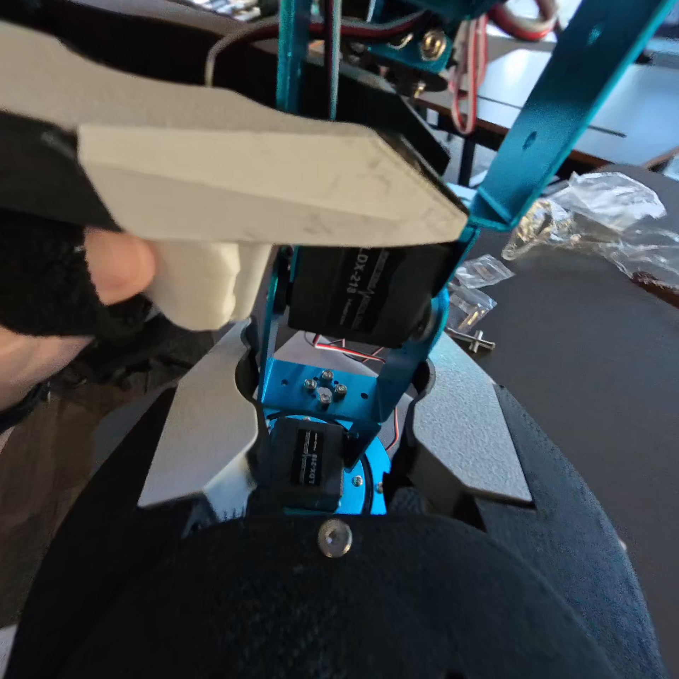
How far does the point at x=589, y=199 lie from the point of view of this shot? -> 35.1 centimeters
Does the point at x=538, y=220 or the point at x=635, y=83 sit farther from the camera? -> the point at x=635, y=83
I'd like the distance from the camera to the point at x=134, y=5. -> 6.5 centimeters
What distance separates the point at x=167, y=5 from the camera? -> 7.0 centimeters
